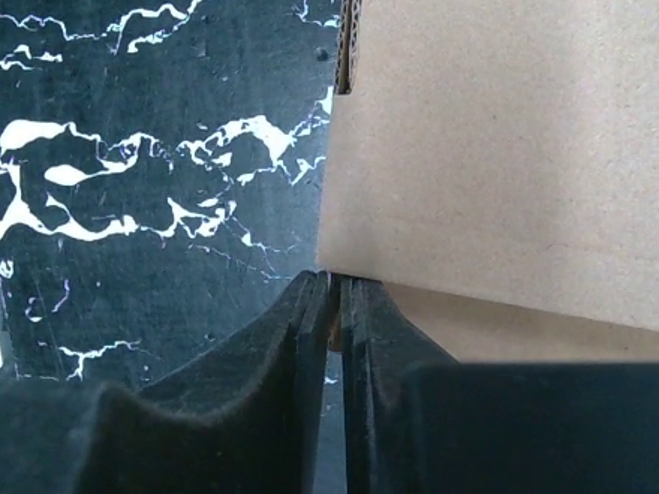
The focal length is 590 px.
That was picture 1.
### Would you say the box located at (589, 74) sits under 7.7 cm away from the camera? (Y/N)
N

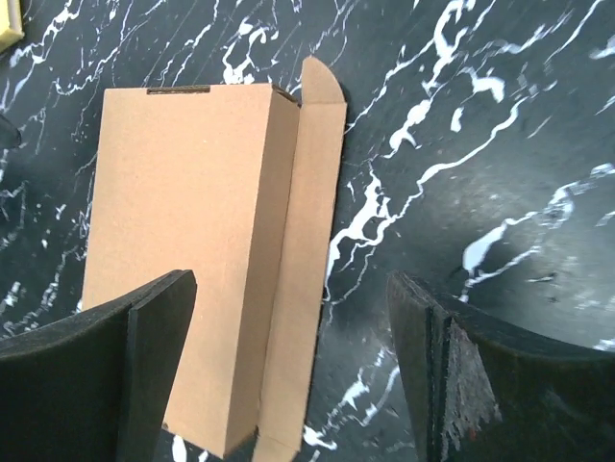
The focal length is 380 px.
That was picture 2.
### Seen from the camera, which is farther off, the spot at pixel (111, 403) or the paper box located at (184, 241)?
The paper box located at (184, 241) is deeper.

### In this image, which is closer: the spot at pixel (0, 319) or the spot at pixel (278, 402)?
It looks like the spot at pixel (278, 402) is nearer.

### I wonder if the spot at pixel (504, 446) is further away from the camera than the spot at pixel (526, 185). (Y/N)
N

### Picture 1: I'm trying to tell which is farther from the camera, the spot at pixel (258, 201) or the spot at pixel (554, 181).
The spot at pixel (258, 201), by depth.

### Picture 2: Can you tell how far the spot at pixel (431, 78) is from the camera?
About 19.2 cm from the camera.

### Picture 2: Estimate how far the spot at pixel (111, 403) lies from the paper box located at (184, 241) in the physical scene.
14.0 cm

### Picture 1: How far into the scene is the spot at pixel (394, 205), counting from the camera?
Roughly 13.1 cm from the viewpoint.

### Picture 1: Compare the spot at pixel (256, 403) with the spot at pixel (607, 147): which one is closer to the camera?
Going with the spot at pixel (256, 403).

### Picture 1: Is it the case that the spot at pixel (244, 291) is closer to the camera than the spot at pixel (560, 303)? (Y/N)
N

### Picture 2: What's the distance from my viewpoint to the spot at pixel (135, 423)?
Estimated at 9.4 cm.

